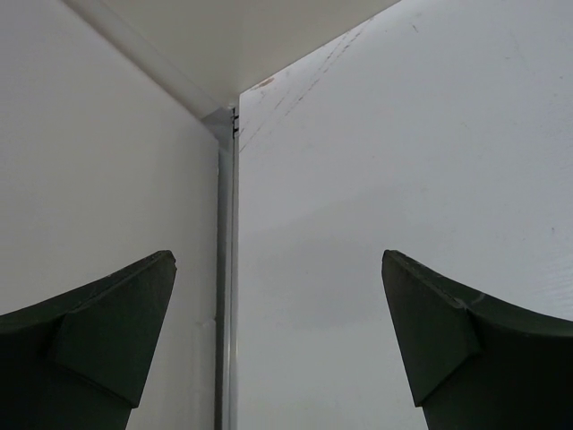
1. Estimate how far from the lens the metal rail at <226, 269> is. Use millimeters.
518 millimeters.
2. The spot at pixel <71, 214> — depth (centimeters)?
37.0 centimeters.
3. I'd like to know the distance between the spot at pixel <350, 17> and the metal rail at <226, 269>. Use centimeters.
40.4 centimeters.
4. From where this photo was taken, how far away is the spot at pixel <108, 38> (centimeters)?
49.4 centimeters.
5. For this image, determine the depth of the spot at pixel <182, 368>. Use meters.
0.434 meters.
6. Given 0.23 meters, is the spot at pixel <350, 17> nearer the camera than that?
No.
